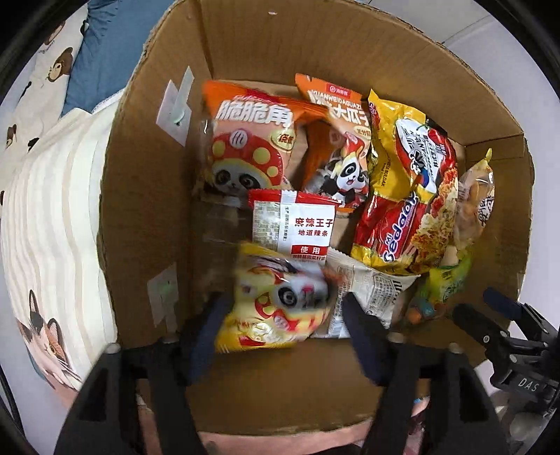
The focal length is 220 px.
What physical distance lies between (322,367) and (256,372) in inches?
2.17

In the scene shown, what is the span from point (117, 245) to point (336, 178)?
134 millimetres

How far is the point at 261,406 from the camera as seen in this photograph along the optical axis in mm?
109

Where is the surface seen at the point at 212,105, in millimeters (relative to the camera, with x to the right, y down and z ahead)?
(-48, -90, 119)

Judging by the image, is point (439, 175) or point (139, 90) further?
point (439, 175)

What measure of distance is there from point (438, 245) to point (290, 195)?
5.95 inches

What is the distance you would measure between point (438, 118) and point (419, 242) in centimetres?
13.7

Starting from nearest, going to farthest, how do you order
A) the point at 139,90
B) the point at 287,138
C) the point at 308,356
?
the point at 139,90, the point at 287,138, the point at 308,356

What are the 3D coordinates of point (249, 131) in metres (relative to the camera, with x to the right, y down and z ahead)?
(-0.021, -0.065, 0.118)

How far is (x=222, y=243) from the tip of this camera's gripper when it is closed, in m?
0.068

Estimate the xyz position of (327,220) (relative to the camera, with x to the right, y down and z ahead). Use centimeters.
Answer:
(3.1, -1.3, 14.6)

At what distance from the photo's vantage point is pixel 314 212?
144 mm

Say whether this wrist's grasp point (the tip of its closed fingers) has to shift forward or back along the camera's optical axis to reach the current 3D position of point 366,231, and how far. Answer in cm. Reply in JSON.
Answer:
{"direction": "forward", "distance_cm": 4.2}

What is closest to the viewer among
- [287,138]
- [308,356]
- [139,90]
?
[139,90]

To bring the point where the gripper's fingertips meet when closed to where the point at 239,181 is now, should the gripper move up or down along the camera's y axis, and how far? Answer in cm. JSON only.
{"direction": "up", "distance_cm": 7.1}

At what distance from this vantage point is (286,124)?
0.392 feet

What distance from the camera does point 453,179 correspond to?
6.18 inches

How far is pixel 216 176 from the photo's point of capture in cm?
13.1

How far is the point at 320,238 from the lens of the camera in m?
0.149

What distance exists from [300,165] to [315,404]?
181 millimetres

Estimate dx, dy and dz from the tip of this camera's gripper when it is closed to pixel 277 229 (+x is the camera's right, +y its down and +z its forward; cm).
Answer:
(-0.3, -4.1, 1.3)

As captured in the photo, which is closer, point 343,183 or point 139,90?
point 139,90

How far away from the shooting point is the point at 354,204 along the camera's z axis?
0.179 metres

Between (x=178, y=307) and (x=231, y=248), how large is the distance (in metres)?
0.063

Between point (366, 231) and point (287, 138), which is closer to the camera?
point (287, 138)

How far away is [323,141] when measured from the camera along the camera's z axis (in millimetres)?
141

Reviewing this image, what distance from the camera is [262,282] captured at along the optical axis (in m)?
0.123
